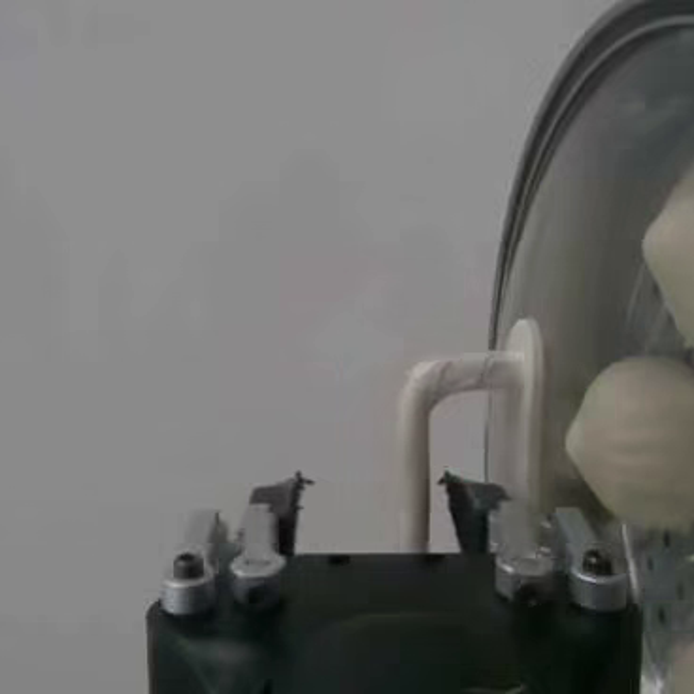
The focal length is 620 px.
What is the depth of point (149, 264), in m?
0.564
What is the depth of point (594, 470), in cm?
27.0
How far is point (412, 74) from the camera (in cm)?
58.7
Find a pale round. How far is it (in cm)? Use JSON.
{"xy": [644, 436], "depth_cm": 24.8}
